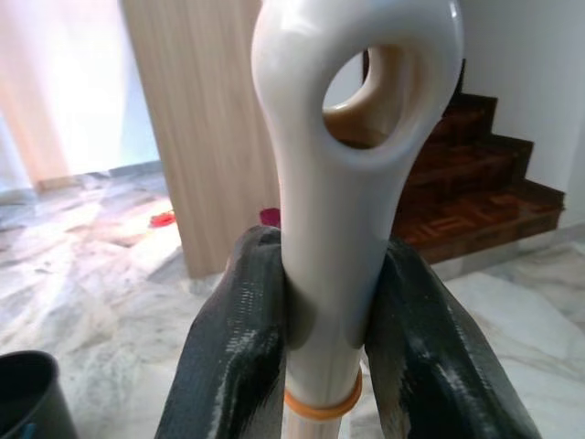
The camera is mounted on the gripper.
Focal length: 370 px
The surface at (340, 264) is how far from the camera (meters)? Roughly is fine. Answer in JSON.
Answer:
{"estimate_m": 0.07}
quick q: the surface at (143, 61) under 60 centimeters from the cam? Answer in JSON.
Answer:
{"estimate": false}
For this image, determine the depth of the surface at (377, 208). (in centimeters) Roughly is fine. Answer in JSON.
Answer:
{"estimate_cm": 6}
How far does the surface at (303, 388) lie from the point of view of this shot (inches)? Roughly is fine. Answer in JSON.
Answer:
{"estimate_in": 4}
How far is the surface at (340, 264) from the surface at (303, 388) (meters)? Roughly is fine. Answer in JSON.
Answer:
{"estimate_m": 0.05}
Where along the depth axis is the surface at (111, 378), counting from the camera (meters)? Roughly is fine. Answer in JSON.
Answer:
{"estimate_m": 1.07}
